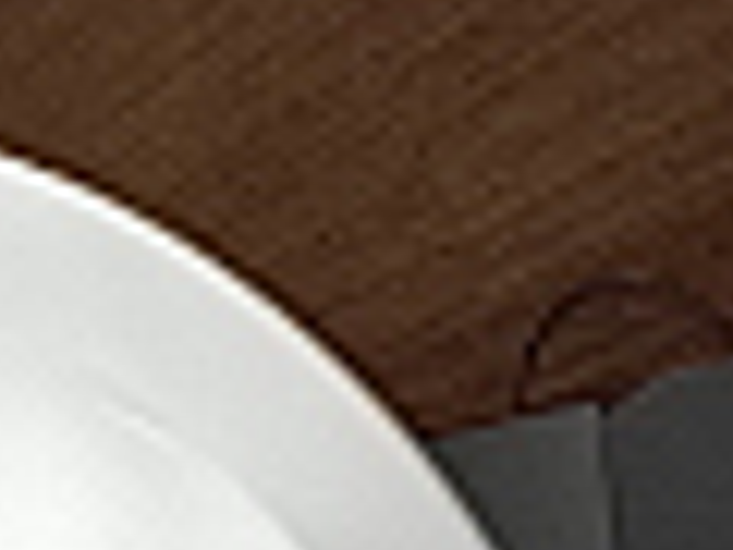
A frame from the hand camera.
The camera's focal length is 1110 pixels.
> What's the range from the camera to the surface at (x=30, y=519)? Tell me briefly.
Approximately 17.0 cm.
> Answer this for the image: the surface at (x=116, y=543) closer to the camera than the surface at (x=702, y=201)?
Yes
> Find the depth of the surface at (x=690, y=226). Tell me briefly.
72.4 cm, roughly.
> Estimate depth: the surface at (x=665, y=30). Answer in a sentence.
It's 79.2 cm away.
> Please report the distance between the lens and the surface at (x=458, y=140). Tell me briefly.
Roughly 85.2 cm from the viewpoint.
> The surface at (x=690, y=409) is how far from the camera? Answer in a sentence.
It's about 48.4 cm away.
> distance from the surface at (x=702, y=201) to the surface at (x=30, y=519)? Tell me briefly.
roughly 62.6 cm
